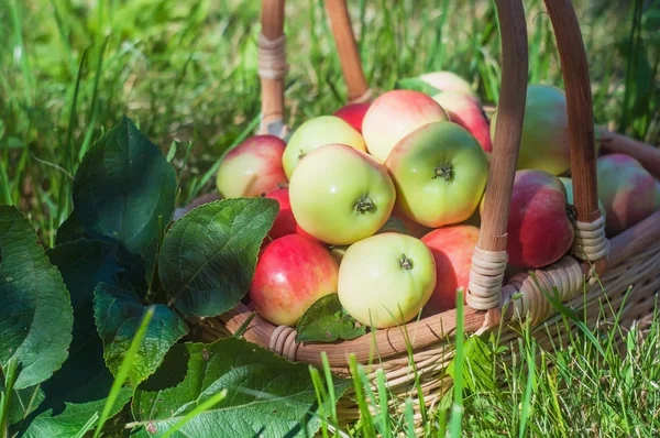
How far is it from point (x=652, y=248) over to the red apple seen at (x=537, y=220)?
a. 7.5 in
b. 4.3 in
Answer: b
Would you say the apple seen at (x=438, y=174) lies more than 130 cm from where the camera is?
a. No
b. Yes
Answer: a
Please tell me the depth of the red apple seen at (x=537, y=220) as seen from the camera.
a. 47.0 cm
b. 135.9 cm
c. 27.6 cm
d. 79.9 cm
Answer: d
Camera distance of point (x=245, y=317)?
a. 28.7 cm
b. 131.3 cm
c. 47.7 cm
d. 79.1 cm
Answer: d
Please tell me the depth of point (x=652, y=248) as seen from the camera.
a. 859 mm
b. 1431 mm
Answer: a
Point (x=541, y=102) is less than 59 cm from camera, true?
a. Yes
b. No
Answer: b
